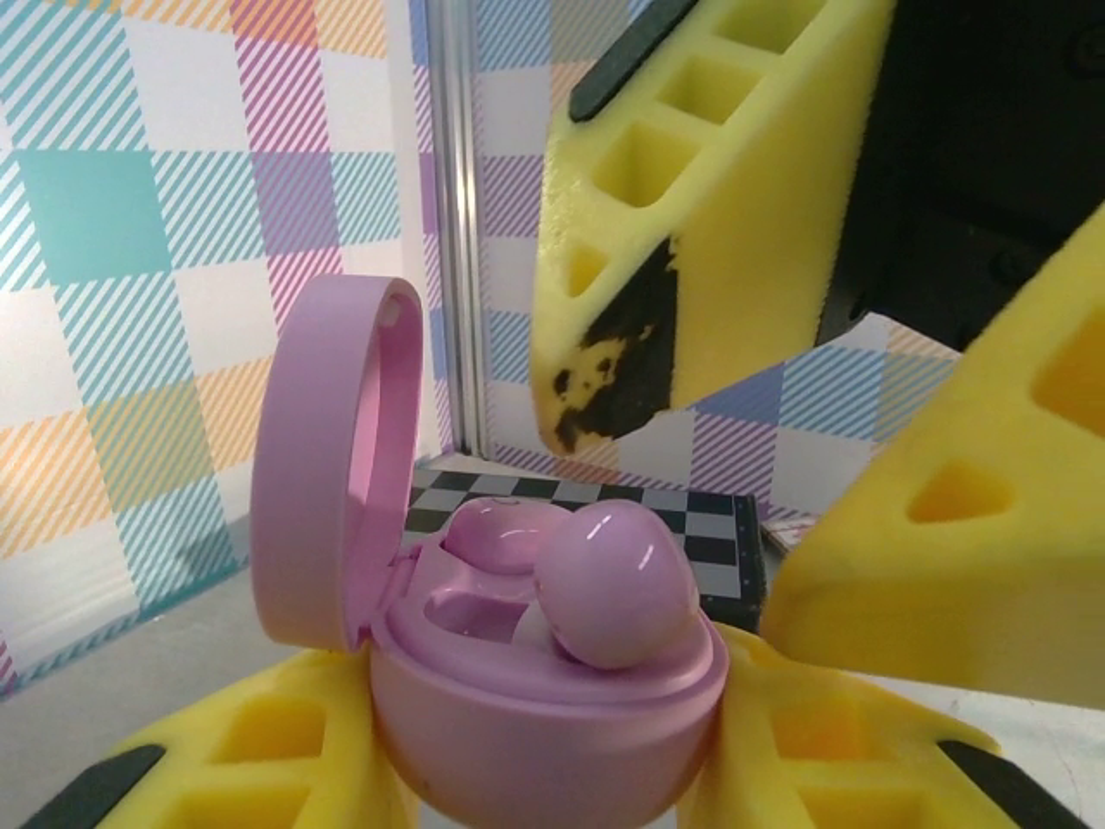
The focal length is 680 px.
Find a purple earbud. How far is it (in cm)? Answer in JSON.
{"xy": [608, 586], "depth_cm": 7.2}
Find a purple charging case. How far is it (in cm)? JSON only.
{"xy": [520, 715], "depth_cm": 7.1}
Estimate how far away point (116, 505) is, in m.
0.520
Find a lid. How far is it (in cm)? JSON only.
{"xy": [330, 468], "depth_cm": 7.1}
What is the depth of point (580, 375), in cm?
6.9
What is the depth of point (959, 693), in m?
0.436
